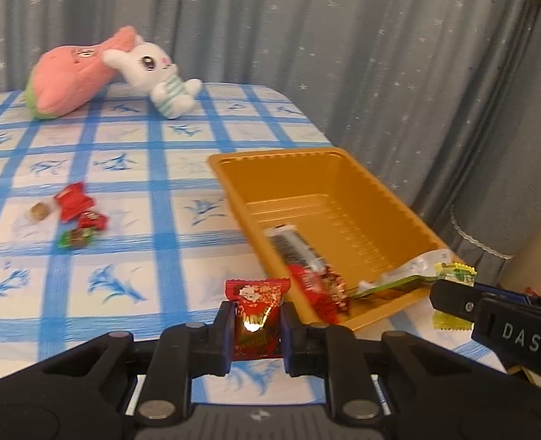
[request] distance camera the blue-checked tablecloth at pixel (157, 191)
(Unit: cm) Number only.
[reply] 44.1
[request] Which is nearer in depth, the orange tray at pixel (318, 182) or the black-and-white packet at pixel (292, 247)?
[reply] black-and-white packet
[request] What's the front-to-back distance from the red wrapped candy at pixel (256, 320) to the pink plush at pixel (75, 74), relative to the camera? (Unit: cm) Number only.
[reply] 36.0
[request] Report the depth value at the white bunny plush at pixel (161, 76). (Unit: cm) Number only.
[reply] 54.9
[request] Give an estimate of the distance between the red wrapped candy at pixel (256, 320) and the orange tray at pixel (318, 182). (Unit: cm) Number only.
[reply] 38.0
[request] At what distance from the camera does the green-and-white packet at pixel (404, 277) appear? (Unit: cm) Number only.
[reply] 31.5
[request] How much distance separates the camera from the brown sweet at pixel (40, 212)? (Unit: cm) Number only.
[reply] 35.2
